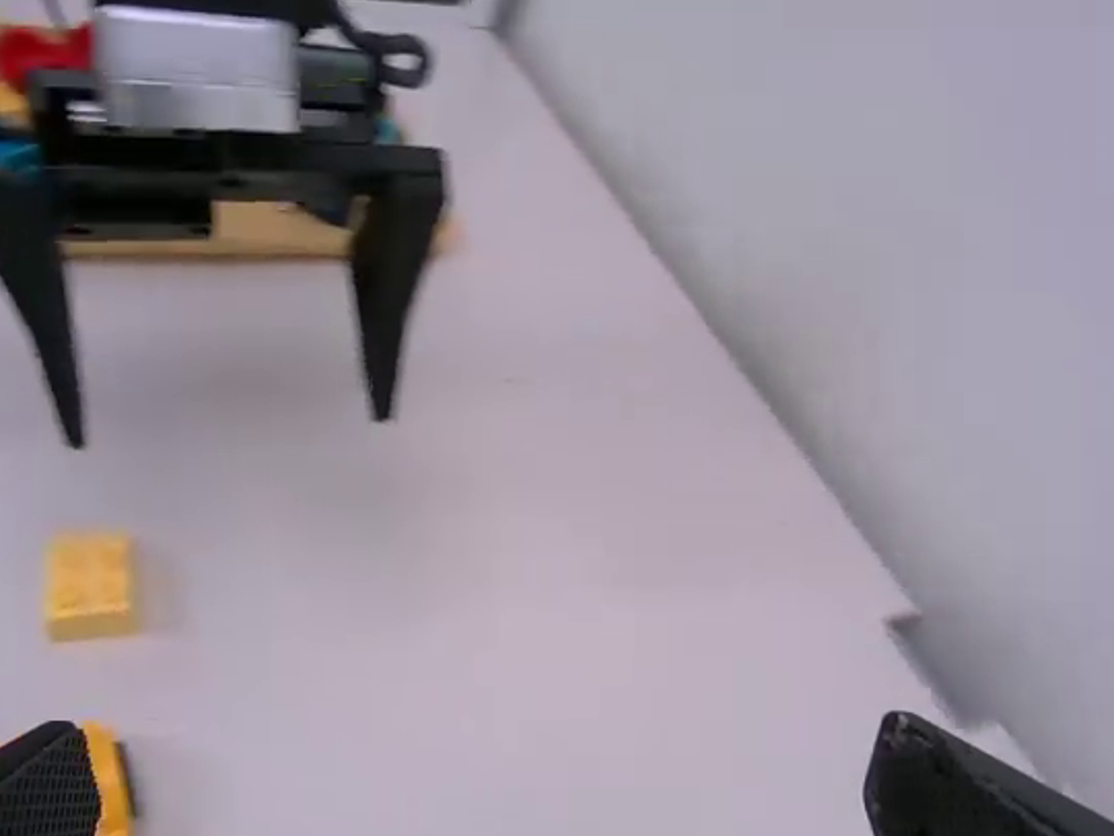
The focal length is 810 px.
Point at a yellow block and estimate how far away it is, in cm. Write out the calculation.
Location: (87, 585)
Endpoints: (91, 534), (91, 637)
Size in pixels = 637 - 534 = 103 px
True size ≈ 4.2 cm
Depth = focal length × true size / size in pixels = 810 × 4.2 / 103 = 33.0 cm
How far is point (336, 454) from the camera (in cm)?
41.4
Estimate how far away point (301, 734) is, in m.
0.317
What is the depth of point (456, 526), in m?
0.405
